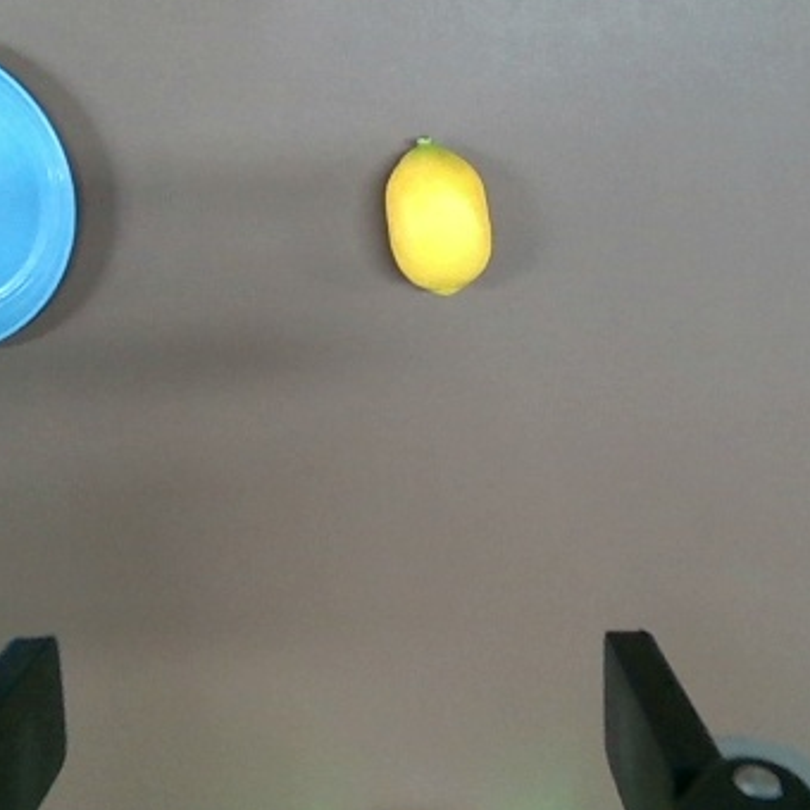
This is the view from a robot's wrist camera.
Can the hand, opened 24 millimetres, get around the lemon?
No
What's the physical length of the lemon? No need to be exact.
Approx. 87 millimetres
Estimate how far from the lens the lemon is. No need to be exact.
Approx. 526 millimetres
